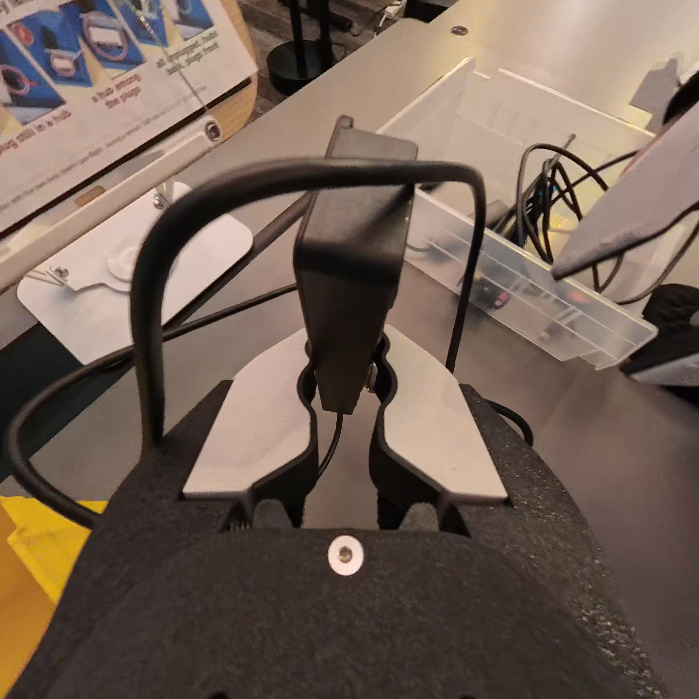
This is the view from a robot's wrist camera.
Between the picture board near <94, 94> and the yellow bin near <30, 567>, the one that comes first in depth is the yellow bin.
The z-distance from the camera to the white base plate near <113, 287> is 31.9 cm.
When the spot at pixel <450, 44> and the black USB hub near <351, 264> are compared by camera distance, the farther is the spot at pixel <450, 44>.
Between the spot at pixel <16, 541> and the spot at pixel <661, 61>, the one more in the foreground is the spot at pixel <16, 541>.
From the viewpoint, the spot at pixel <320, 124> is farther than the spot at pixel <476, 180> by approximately 35.5 cm.
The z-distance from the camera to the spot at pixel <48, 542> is 16.9 cm.
